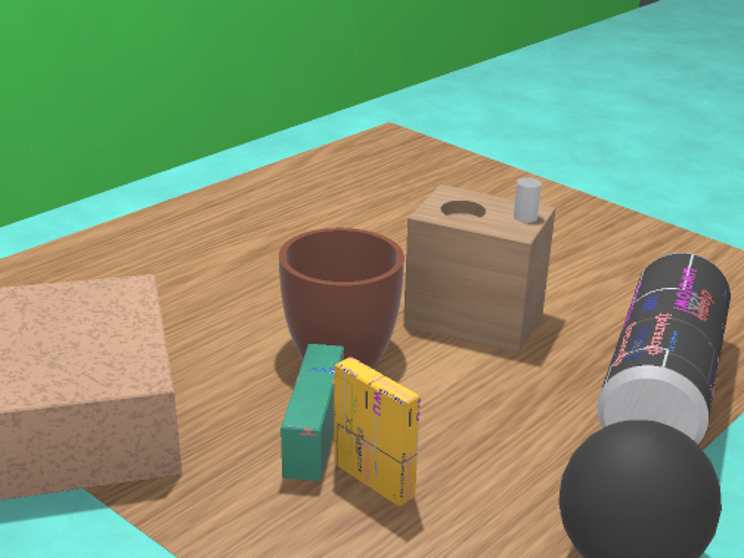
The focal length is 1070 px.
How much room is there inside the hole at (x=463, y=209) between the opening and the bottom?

0.008 m

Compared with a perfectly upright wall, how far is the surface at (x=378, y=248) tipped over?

1°

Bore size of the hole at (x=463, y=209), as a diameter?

0.025 m

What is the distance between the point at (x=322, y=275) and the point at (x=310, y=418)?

0.130 m

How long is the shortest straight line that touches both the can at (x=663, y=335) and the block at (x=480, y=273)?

0.052 m

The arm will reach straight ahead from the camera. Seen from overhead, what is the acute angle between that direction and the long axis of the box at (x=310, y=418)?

6°

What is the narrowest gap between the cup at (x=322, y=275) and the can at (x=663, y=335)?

0.115 m

